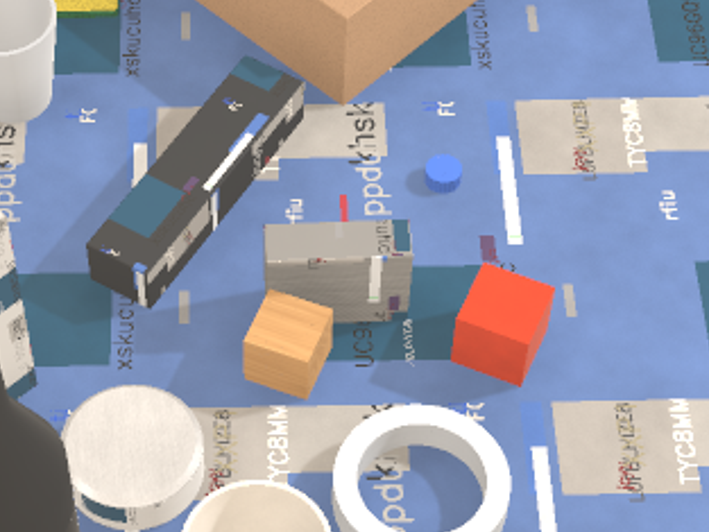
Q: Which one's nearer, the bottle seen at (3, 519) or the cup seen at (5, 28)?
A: bottle
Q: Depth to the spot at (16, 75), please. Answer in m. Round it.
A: 1.3
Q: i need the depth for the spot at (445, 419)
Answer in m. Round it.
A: 1.2
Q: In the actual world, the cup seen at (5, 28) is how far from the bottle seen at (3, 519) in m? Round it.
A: 0.5
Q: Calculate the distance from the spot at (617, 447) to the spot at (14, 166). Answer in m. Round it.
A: 0.4
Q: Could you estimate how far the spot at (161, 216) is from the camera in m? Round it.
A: 1.2
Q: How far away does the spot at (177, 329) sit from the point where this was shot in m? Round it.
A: 1.2
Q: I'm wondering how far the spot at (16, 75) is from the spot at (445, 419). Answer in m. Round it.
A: 0.4
